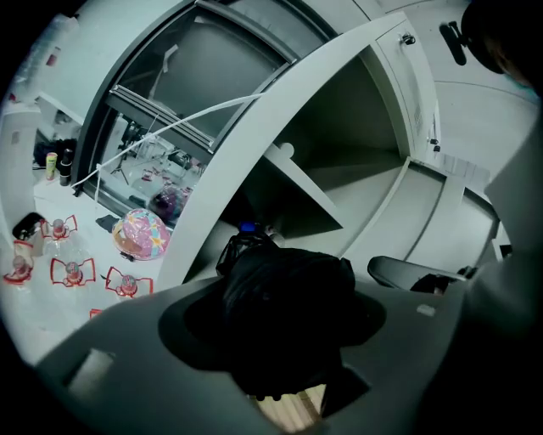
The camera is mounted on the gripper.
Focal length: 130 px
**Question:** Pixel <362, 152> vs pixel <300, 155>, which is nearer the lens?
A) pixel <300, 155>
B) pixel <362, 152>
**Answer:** B)

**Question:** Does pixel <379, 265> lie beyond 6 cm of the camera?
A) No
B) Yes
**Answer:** B)

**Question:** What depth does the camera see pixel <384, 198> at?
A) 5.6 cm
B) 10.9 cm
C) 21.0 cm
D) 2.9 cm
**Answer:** C)

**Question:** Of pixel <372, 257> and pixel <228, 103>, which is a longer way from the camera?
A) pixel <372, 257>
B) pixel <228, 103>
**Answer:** B)

